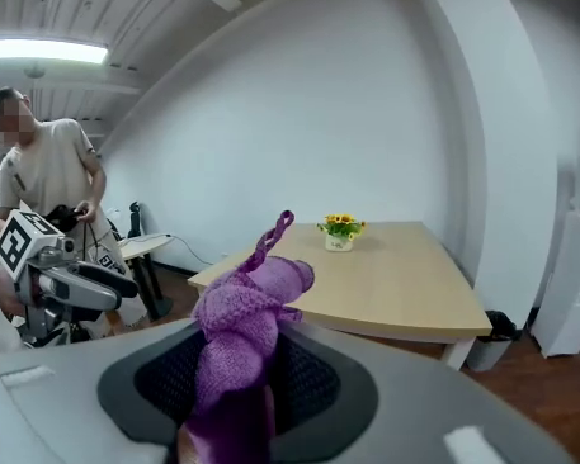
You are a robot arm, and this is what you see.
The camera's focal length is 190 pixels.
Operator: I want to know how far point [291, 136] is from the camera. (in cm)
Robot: Roughly 128.4 cm.
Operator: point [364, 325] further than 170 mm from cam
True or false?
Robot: True
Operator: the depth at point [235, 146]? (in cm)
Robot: Around 149.0 cm.
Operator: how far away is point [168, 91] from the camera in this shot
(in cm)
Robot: It's 161.3 cm away.
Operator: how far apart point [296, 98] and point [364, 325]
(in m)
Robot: The distance is about 1.364 m.
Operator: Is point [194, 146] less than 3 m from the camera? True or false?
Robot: True
